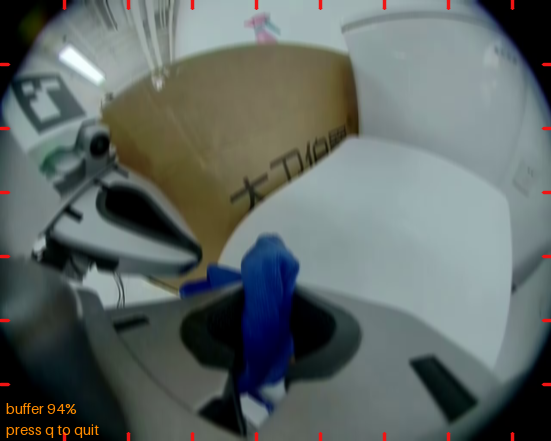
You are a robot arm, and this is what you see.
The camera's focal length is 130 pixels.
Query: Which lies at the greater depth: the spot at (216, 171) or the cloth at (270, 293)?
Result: the spot at (216, 171)
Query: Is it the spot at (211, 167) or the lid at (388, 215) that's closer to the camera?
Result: the lid at (388, 215)
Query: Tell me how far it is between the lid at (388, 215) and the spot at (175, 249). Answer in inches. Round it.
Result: about 8 in
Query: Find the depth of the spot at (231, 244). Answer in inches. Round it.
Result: about 7 in
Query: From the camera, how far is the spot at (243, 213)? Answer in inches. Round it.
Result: about 9 in
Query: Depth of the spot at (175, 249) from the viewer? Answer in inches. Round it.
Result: about 3 in
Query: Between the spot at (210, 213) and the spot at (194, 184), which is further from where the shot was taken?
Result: the spot at (210, 213)
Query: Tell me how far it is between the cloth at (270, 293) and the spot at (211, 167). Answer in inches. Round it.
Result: about 7 in
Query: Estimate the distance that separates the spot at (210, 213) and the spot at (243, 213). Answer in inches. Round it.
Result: about 2 in
